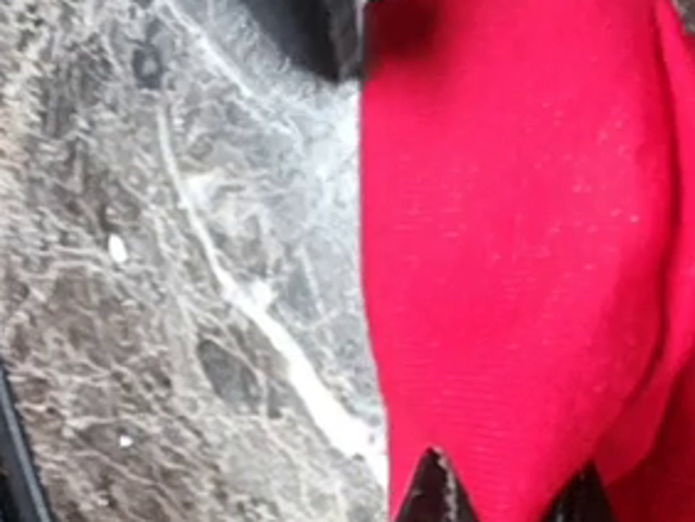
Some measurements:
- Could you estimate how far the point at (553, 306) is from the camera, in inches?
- Around 2.9 in.
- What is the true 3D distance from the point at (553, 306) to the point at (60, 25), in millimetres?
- Around 123 mm.
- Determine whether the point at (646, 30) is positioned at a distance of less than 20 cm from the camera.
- Yep.
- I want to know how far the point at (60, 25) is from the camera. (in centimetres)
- Around 15.7 cm.
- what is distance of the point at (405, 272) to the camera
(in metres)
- Around 0.083 m.
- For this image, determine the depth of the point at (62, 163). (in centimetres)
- Around 15.5 cm.
